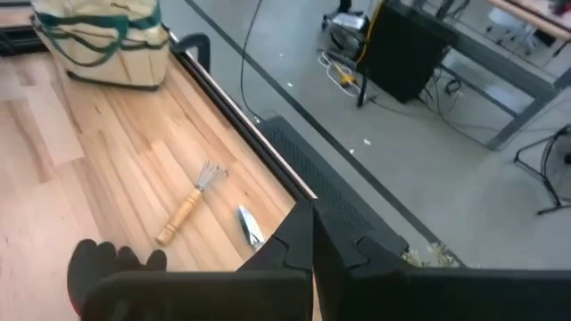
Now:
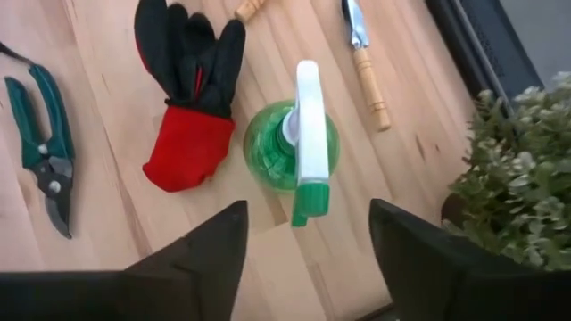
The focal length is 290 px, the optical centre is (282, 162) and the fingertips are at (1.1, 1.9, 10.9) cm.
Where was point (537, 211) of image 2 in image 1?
out of view
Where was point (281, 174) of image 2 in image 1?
out of view
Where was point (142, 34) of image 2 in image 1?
[75, 278]
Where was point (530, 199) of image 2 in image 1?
out of view
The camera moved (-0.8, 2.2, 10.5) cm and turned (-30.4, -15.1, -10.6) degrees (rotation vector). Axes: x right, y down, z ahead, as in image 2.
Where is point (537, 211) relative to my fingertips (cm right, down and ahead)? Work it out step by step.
In image 1: out of view, so can't triangulate
Depth by eye ≈ 15.6 cm
Right of the camera ≈ 13.9 cm
Down from the camera ≈ 2.7 cm
From the fingertips = (right, down, depth) - fingertips = (13.9, 2.7, 15.6) - (1.1, 1.9, 10.9) = (12.8, 0.8, 4.7) cm
Would the fingertips close on that exact spot? no
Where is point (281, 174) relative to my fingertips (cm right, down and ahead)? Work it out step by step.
In image 1: out of view, so can't triangulate
Depth by eye ≈ 23.3 cm
Right of the camera = (x - centre x) · depth / focal length = (281 - 282) · 23.3 / 290 = -0.1 cm
Down from the camera = (y - centre y) · depth / focal length = (174 - 162) · 23.3 / 290 = 1.0 cm
From the fingertips = (right, down, depth) - fingertips = (-0.1, 1.0, 23.3) - (1.1, 1.9, 10.9) = (-1.2, -0.9, 12.4) cm
Would the fingertips close on that exact spot? no
